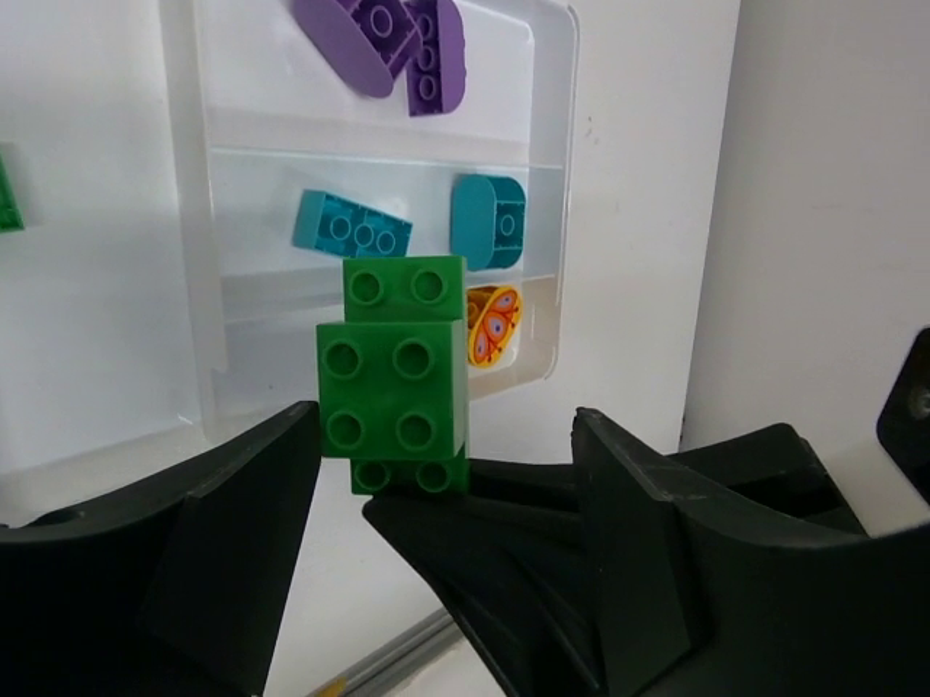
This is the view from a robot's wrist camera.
### Relative to my fingertips, how far to the side is the white tray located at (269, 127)? Roughly is fine. Use a full sentence.
The horizontal offset in the image from the tool tip to the white tray is 0.10 m to the left.

### How far to the side of the end effector does the green lego located at (10, 221) lie? Roughly is fine. Use a full sentence.
In the left-right direction, the green lego located at (10, 221) is displaced from the claw by 0.17 m to the left.

### How far must the end effector move forward until its tips are level with the green lego located at (10, 221)? Roughly is fine. Use a full sentence.
The along-axis distance from the fingertips to the green lego located at (10, 221) works out to 0.09 m.

### Ignoring left-right and up-down, how far ahead of the fingers along the gripper's pointing direction is the white tray? Roughly is fine. Use a full sentence.
The gripper's remaining advance to be level with the white tray is 0.19 m.

### does the green square brick located at (393, 376) fall within 0.062 m of gripper tips
True or false?
True.

